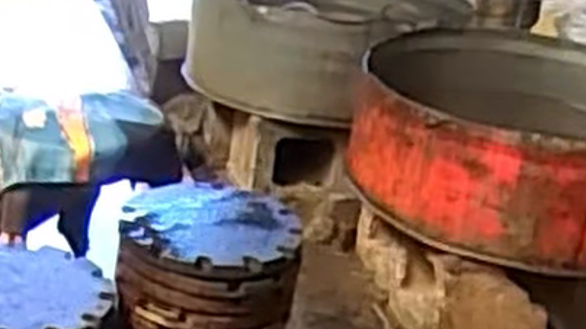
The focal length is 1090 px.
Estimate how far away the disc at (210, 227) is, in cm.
131.1
